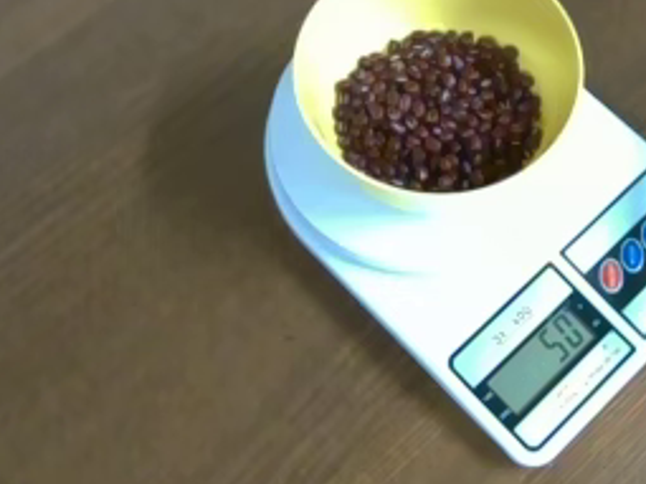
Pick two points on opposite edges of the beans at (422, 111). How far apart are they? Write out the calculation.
Physical span ≈ 9.5 cm
Opposite edges: (333, 111), (540, 111)
Apparent span = 540 − 333 = 207 px
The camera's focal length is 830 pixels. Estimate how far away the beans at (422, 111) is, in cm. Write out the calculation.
Distance = focal length × physical span / apparent span = 830 × 9.5 / 207 = 38.1 cm
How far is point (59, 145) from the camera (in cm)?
42.2
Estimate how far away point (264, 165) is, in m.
0.419
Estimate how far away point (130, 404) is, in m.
0.378
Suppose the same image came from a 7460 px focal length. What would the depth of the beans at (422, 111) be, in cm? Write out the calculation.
Distance = focal length × physical span / apparent span = 7460 × 9.5 / 207 = 342.4 cm
